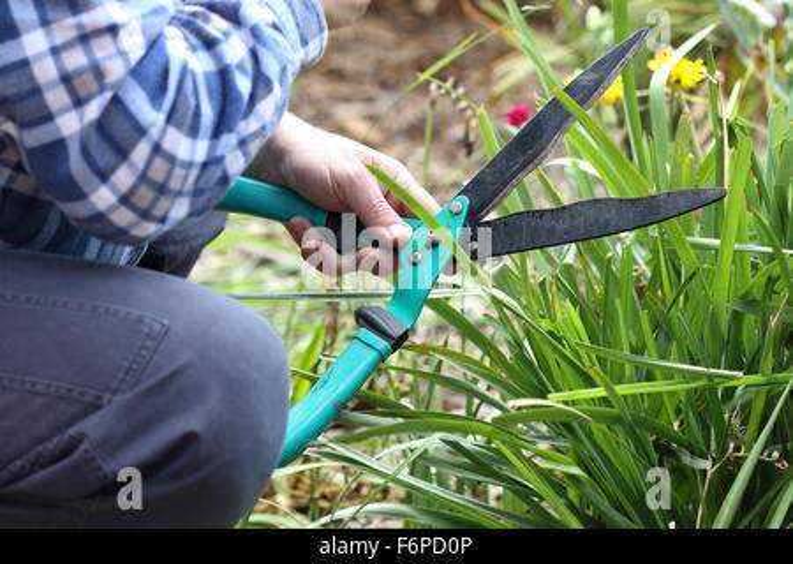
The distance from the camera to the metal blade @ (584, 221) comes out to 1.6 m.
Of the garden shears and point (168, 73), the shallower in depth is point (168, 73).
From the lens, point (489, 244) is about 1.6 m away.
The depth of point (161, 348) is 1.4 m.
